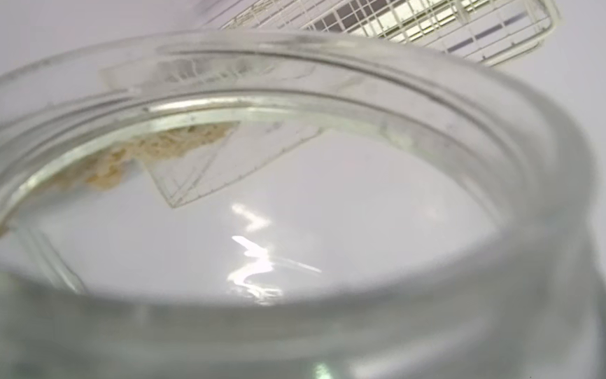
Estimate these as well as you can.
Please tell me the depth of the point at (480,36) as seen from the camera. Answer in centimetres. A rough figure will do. 37 cm
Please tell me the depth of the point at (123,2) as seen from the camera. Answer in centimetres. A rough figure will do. 47 cm
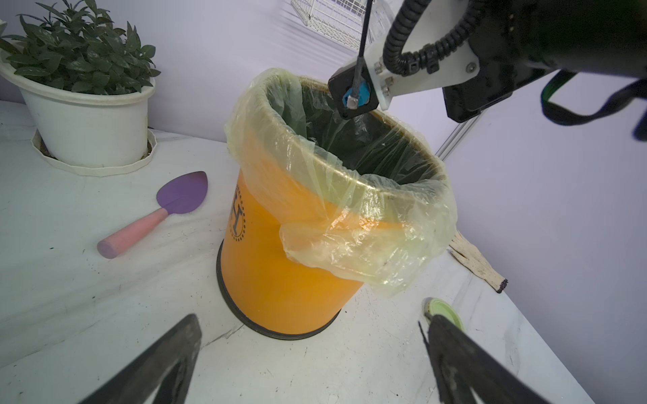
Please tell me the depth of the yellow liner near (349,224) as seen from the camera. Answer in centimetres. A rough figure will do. 16 cm
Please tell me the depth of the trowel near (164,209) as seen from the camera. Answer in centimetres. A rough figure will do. 37 cm
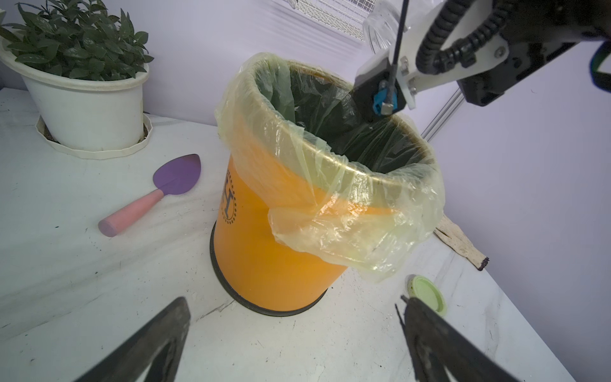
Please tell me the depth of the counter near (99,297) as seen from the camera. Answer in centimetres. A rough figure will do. 26 cm
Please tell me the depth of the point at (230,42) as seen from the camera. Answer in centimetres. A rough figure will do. 49 cm
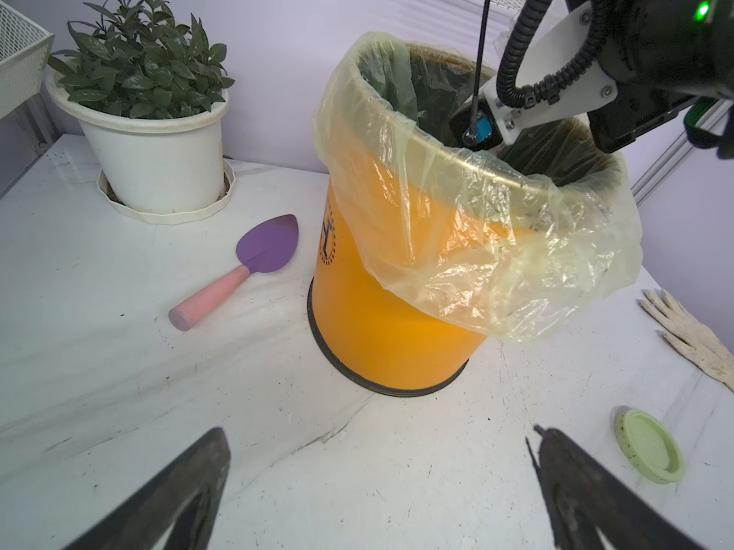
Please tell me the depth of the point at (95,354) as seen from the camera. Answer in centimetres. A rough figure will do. 32 cm
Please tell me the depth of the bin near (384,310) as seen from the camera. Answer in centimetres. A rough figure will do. 26 cm
